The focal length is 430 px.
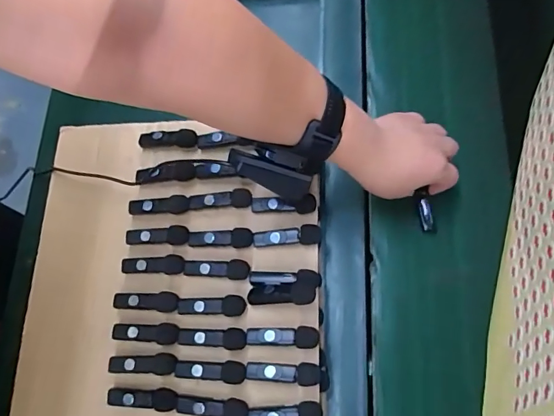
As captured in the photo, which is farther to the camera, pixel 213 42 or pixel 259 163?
pixel 259 163

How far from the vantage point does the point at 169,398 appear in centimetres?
39.2

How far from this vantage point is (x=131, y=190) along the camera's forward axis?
46.4 centimetres

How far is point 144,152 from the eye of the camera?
48.3cm

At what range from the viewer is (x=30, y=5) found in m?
0.187

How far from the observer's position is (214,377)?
1.280ft

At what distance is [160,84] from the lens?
0.258m

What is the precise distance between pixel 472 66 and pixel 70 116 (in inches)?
18.25

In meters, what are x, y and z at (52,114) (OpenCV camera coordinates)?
(-0.259, -0.108, 0.499)

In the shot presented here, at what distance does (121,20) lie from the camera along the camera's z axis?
0.730 ft

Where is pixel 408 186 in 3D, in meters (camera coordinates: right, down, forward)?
(0.123, -0.020, 0.405)

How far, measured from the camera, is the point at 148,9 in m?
0.224

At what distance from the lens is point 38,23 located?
194 millimetres

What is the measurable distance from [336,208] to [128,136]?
0.817ft

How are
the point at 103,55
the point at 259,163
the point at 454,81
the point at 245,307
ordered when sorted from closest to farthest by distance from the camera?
the point at 103,55 < the point at 259,163 < the point at 245,307 < the point at 454,81

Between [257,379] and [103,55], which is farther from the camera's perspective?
[257,379]

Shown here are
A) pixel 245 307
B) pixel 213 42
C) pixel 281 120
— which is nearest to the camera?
pixel 213 42

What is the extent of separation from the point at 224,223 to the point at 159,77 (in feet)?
0.707

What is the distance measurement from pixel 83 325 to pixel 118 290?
5.0 centimetres

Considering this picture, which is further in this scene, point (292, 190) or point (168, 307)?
point (168, 307)

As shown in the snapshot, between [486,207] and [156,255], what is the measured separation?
34.1cm

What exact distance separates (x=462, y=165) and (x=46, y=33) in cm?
40.7

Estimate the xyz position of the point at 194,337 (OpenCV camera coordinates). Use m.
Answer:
(-0.078, 0.122, 0.406)
